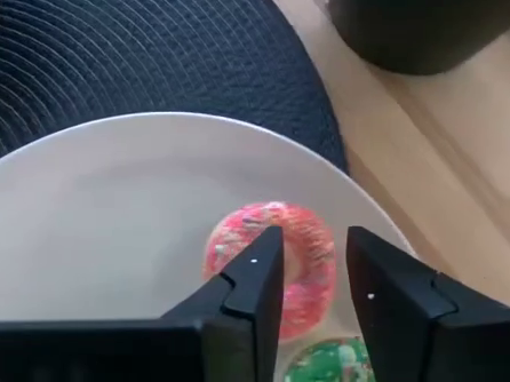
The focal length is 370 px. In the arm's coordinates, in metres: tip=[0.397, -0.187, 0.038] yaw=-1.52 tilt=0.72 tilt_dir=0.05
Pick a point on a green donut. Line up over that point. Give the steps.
Green donut: pixel (325, 363)
Spot straight below the gripper: (315, 251)
Gap right in the picture ~ 0.002 m
Gap up in the picture ~ -0.035 m
Picture right, in the arm's axes = (cos(yaw), sin(yaw)) = (cos(-1.52), sin(-1.52)) = (0.051, -0.999)
Picture up, in the arm's axes = (-sin(yaw), cos(yaw)) = (0.999, 0.051)
Move = gap right * picture right + gap up * picture up = 0.002 * (0.051, -0.999) + (-0.035) * (0.999, 0.051) = (-0.035, -0.004) m
New position = tip + move = (0.397, -0.187) + (-0.035, -0.004) = (0.362, -0.191) m
Length of the move = sqrt((-0.035)**2 + (-0.004)**2) = 0.035 m
Lined up before moving (within 0.02 m)? 0.035 >= 0.02, so no
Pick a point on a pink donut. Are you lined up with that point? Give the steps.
Pink donut: pixel (295, 251)
Spot straight below the gripper: (315, 251)
Gap right in the picture ~ -0.007 m
Gap up in the picture ~ 0.000 m
Picture right, in the arm's axes = (cos(yaw), sin(yaw)) = (cos(-1.52), sin(-1.52)) = (0.051, -0.999)
Picture up, in the arm's axes = (-sin(yaw), cos(yaw)) = (0.999, 0.051)
Move = gap right * picture right + gap up * picture up = -0.007 * (0.051, -0.999) + 0.000 * (0.999, 0.051) = (0.000, 0.007) m
New position = tip + move = (0.397, -0.187) + (0.000, 0.007) = (0.397, -0.180) m
Length of the move = sqrt(0.000**2 + 0.007**2) = 0.007 m
Lined up (within 0.02 m)? 0.007 < 0.02, so yes
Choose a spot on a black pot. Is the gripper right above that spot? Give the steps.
Black pot: pixel (439, 16)
Spot straight below the gripper: (315, 251)
Gap right in the picture ~ 0.045 m
Gap up in the picture ~ 0.079 m
Picture right, in the arm's axes = (cos(yaw), sin(yaw)) = (cos(-1.52), sin(-1.52)) = (0.051, -0.999)
Picture up, in the arm's axes = (-sin(yaw), cos(yaw)) = (0.999, 0.051)
Move = gap right * picture right + gap up * picture up = 0.045 * (0.051, -0.999) + 0.079 * (0.999, 0.051) = (0.081, -0.041) m
New position = tip + move = (0.397, -0.187) + (0.081, -0.041) = (0.478, -0.228) m
Length of the move = sqrt(0.081**2 + (-0.041)**2) = 0.091 m
Lined up (within 0.02 m)? 0.091 >= 0.02, so no
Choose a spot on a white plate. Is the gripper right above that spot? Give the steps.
White plate: pixel (85, 199)
Spot straight below the gripper: (315, 251)
Gap right in the picture ~ -0.088 m
Gap up in the picture ~ 0.021 m
Picture right, in the arm's axes = (cos(yaw), sin(yaw)) = (cos(-1.52), sin(-1.52)) = (0.051, -0.999)
Picture up, in the arm's axes = (-sin(yaw), cos(yaw)) = (0.999, 0.051)
Move = gap right * picture right + gap up * picture up = -0.088 * (0.051, -0.999) + 0.021 * (0.999, 0.051) = (0.016, 0.089) m
New position = tip + move = (0.397, -0.187) + (0.016, 0.089) = (0.413, -0.098) m
Length of the move = sqrt(0.016**2 + 0.089**2) = 0.090 m
Lined up (within 0.02 m)? 0.090 >= 0.02, so no
